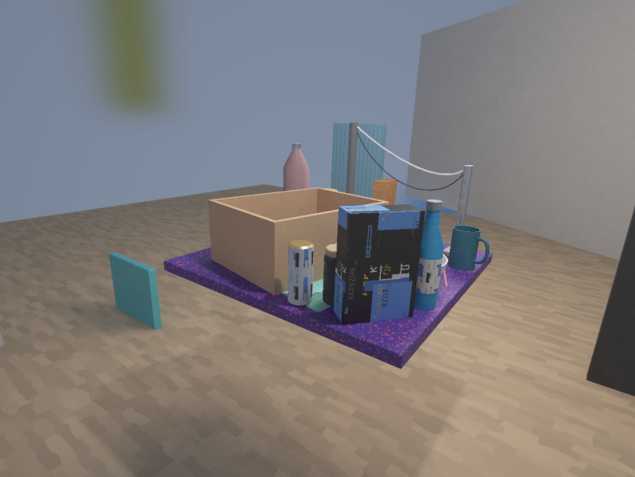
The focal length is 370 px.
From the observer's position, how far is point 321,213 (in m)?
0.88

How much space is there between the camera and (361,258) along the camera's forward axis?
0.68 meters

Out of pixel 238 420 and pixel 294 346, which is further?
pixel 294 346

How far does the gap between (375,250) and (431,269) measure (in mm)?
149

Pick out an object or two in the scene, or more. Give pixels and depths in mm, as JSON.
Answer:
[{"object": "can", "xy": [300, 273], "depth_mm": 759}, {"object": "bottle", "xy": [430, 258], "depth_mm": 750}, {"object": "mug", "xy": [466, 248], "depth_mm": 999}, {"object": "box", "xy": [377, 261], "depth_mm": 696}]

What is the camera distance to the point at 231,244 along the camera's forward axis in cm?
94.0

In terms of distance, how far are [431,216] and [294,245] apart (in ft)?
0.93

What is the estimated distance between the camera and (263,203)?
3.623ft

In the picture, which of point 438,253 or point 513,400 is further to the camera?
point 513,400

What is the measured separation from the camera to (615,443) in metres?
1.38

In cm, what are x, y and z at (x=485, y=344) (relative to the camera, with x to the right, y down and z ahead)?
(90.7, 57.3, 199.3)

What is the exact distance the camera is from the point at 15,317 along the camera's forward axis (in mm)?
2115

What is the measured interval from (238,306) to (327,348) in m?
0.70

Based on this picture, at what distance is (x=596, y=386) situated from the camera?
1686 mm

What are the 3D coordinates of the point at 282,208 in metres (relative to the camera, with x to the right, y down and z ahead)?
(-0.109, -0.093, 1.158)

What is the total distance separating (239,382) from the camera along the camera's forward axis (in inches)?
64.54

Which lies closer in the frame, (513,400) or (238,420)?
(238,420)

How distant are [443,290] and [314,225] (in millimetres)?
347
